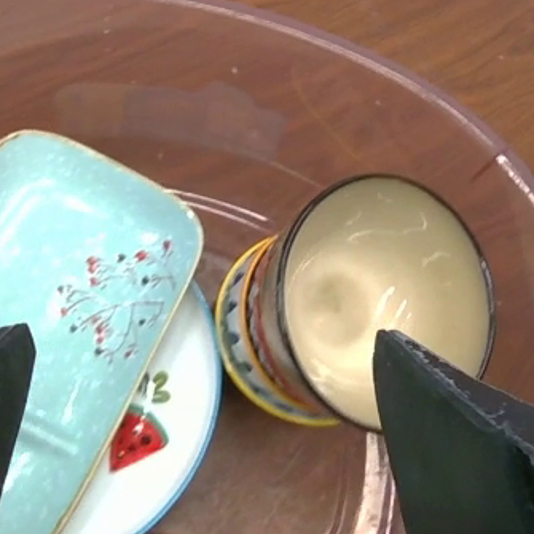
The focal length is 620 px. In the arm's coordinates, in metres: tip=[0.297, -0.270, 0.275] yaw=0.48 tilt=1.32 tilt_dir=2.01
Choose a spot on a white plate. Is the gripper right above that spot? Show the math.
White plate: at (126, 501)
Where the gripper would land: (152, 465)
Gap right in the picture ≈ -0.012 m
Gap up in the picture ≈ -0.019 m
Picture right, in the arm's axes = (cos(yaw), sin(yaw)) = (cos(0.48), sin(0.48)) = (0.887, 0.462)
Picture up, in the arm's axes = (-sin(yaw), cos(yaw)) = (-0.462, 0.887)
Move = gap right × picture right + gap up × picture up = -0.012 × (0.887, 0.462) + (-0.019) × (-0.462, 0.887) = (-0.002, -0.022) m
Goal = tip + move = (0.297, -0.270) + (-0.002, -0.022) = (0.295, -0.292) m
Length of the move = √((-0.002)² + (-0.022)²) = 0.022 m
Lined up (within 0.02 m)? 0.022 ≥ 0.02, so no
